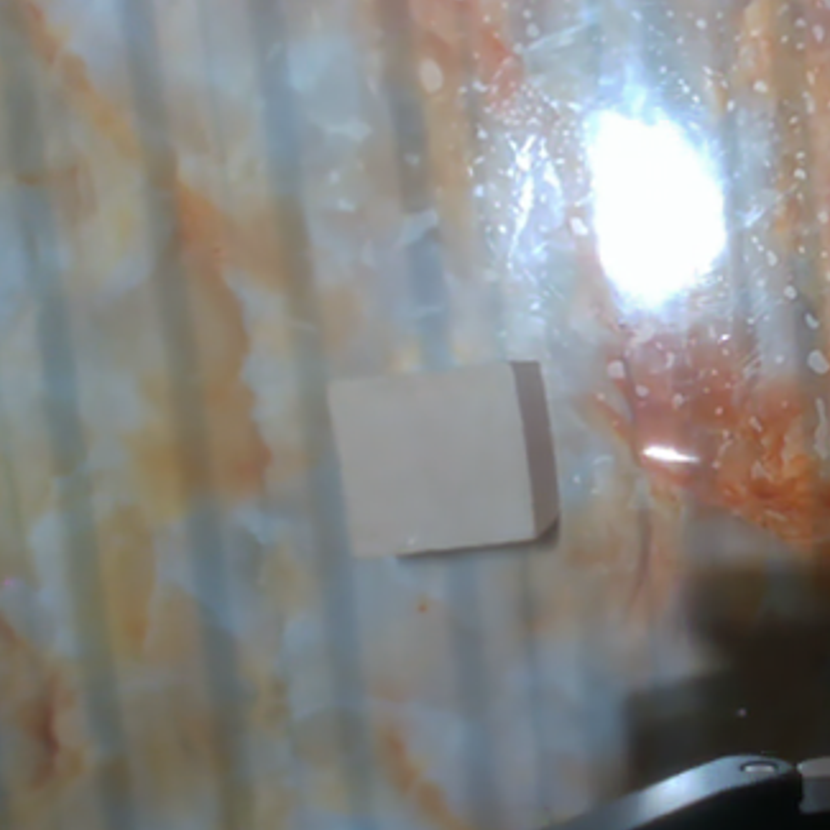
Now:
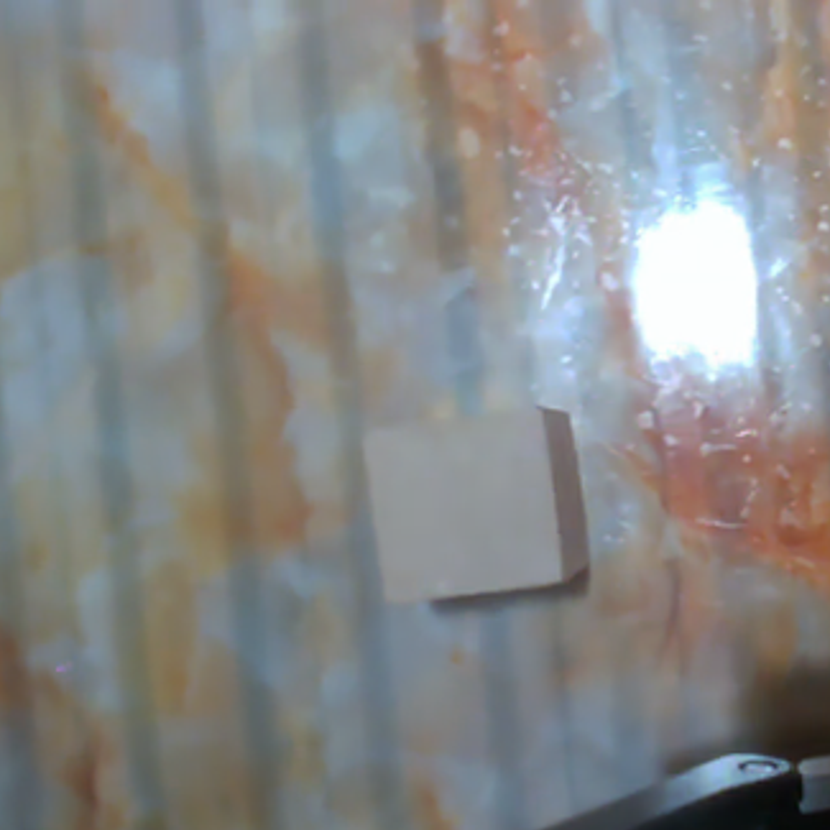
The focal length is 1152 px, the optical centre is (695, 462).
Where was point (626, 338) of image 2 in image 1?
[597, 286]
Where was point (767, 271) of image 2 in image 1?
[742, 220]
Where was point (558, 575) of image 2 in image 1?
[529, 532]
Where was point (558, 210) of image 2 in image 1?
[524, 151]
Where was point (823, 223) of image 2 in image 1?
[799, 171]
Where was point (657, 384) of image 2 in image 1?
[628, 333]
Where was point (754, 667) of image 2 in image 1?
[722, 618]
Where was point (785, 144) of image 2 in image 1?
[761, 87]
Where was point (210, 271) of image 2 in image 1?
[159, 205]
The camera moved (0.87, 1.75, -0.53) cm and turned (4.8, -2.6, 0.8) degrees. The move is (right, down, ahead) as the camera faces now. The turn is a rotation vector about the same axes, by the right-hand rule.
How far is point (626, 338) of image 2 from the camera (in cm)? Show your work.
Same point in image 1: (597, 286)
Lens distortion: small
With the camera's turn undone = (597, 286) rotated by (-4.8, 2.6, -0.8) degrees = (648, 385)
Shift in y = 385 - 338 = 47 px
Pixels from centre = 385 - 462 = -77 px
Depth = (focal length · move down - pixels from centre · move ahead) / shift = (1152 · 1.75 - (-77) · (-0.53)) / 47 = (2016 - 40.81) / 47 = 1975.19 / 47 = 42.0 cm
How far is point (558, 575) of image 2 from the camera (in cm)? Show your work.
Same point in image 1: (529, 532)
Lens distortion: small
With the camera's turn undone = (529, 532) rotated by (-4.8, 2.6, -0.8) degrees = (583, 631)
Shift in y = 631 - 575 = 56 px
Pixels from centre = 631 - 462 = 169 px
Depth = (focal length · move down - pixels from centre · move ahead) / shift = (1152 · 1.75 - 169 · (-0.53)) / 56 = (2016 - (-89.57)) / 56 = 2105.57 / 56 = 37.6 cm
